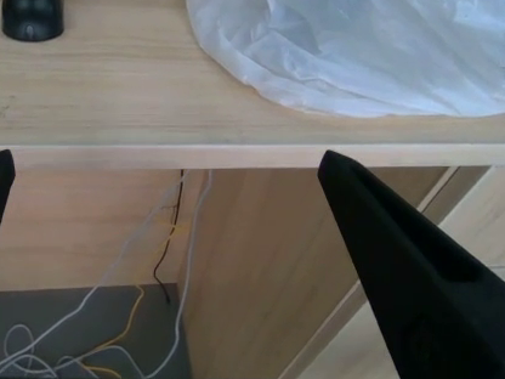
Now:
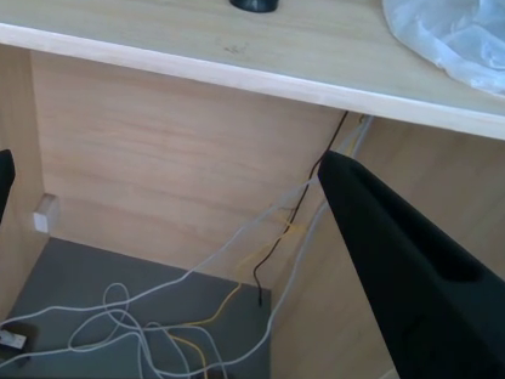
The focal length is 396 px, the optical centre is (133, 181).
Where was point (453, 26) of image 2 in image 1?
[252, 34]
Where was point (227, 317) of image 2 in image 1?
[139, 326]
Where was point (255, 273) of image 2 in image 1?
[155, 274]
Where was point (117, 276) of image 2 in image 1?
[15, 317]
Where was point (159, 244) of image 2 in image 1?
[53, 271]
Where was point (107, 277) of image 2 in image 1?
[4, 322]
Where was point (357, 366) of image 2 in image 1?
[259, 361]
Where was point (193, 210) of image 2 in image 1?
[77, 230]
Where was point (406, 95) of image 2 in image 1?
[208, 139]
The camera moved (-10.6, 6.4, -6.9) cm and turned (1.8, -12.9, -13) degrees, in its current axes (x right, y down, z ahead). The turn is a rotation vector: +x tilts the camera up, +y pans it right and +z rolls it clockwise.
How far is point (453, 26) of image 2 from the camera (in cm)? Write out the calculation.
In image 1: (252, 34)
Lens distortion: too large to triangulate
Estimated depth ≈ 33.3 cm
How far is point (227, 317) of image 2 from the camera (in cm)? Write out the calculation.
In image 1: (139, 326)
Lens distortion: small
Without the rotation = (139, 326) rotated by (-1.8, 12.9, 13) degrees = (194, 351)
Shift in y = 351 − 317 = 34 px
Pixels from centre = 351 − 181 = 170 px
Depth = (focal length × move down − pixels from centre × move ahead) ÷ shift = (396 × 6.4 − 170 × (-6.9)) ÷ 34 = (2534.4 − (-1173)) ÷ 34 = 3707.4 ÷ 34 = 109.0 cm
